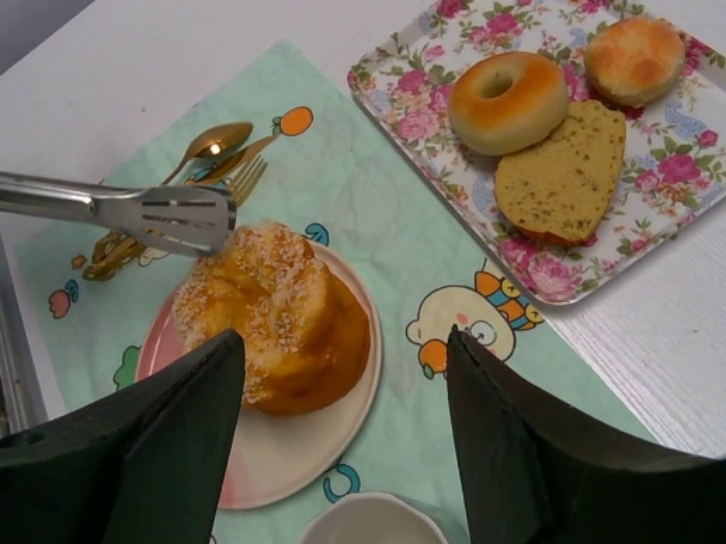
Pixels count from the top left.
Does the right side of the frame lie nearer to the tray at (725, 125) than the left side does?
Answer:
yes
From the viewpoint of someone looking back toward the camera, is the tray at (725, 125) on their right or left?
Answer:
left
